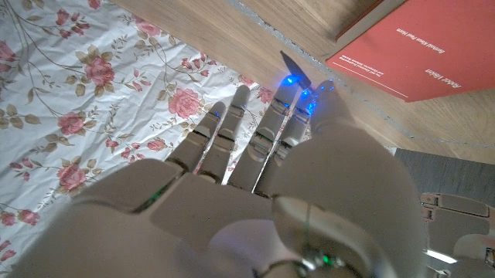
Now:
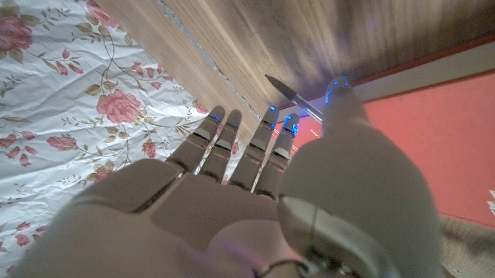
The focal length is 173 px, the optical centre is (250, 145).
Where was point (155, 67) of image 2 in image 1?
[199, 57]
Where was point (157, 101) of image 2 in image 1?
[209, 88]
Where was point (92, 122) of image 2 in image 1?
[169, 122]
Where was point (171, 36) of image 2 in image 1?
[211, 12]
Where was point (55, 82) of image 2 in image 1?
[137, 99]
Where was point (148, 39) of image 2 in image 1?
[190, 29]
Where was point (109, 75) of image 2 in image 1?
[168, 78]
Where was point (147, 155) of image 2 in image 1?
hidden
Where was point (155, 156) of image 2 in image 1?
hidden
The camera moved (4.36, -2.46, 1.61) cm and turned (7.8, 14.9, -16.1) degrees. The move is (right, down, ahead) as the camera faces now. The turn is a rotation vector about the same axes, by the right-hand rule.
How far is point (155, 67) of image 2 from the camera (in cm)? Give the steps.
Same point in image 1: (199, 57)
Lens distortion: small, but non-square pixels can throw off triangulation
Depth ≈ 46.0 cm
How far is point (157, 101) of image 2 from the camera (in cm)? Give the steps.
Same point in image 1: (209, 88)
Lens distortion: small, but non-square pixels can throw off triangulation
Depth ≈ 47.5 cm
